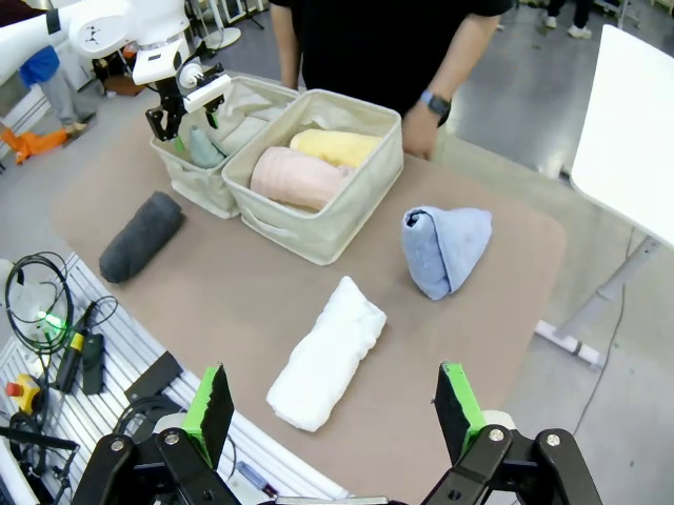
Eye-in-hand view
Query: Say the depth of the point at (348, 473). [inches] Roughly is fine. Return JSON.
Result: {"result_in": 19}
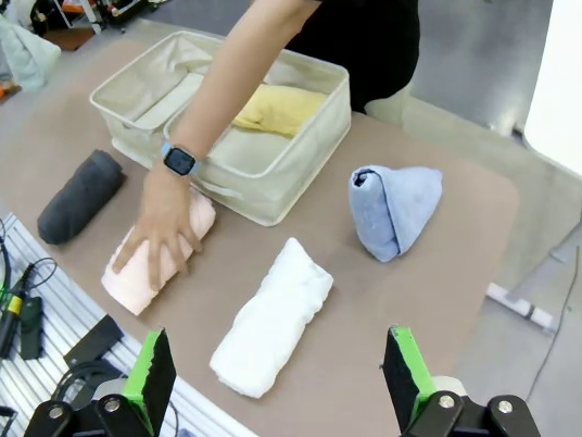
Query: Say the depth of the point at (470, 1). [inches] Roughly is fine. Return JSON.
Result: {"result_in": 101}
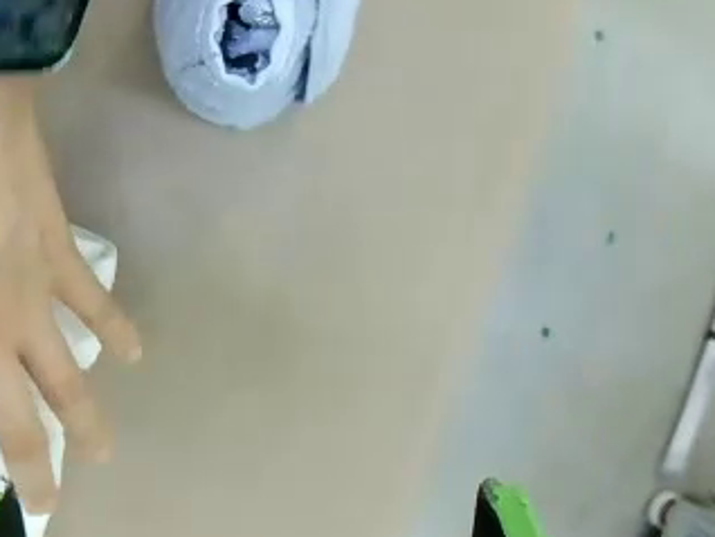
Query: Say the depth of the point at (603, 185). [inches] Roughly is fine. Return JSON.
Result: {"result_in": 63}
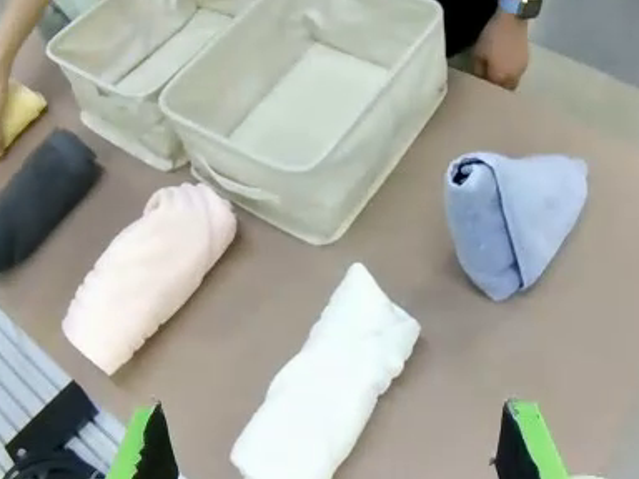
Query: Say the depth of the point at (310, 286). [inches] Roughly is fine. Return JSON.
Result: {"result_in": 25}
